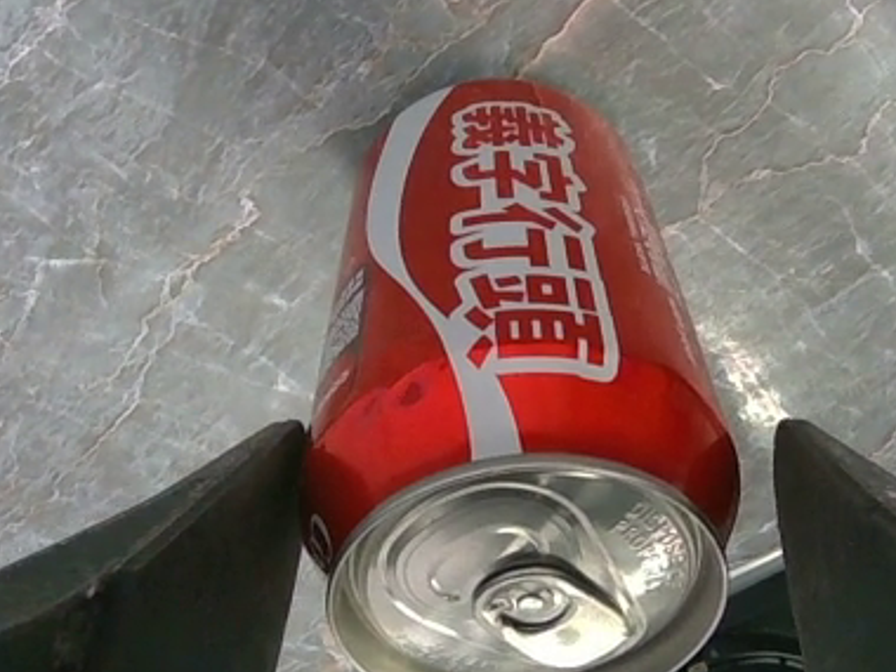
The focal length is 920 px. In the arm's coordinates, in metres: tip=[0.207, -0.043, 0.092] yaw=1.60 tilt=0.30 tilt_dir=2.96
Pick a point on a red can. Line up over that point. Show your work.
Red can: pixel (515, 387)
Spot straight below the gripper: (537, 432)
Offset right in the picture ≈ -0.003 m
Offset up in the picture ≈ 0.025 m
Picture right, in the arm's axes = (cos(yaw), sin(yaw)) = (cos(1.60), sin(1.60)) = (-0.029, 1.000)
Picture up, in the arm's axes = (-sin(yaw), cos(yaw)) = (-1.000, -0.029)
Move = offset right × picture right + offset up × picture up = -0.003 × (-0.029, 1.000) + 0.025 × (-1.000, -0.029) = (-0.025, -0.004) m
New position = tip + move = (0.207, -0.043) + (-0.025, -0.004) = (0.182, -0.047) m
Distance to move = √((-0.025)² + (-0.004)²) = 0.025 m
Lined up already (within 0.02 m)? 0.025 ≥ 0.02, so no
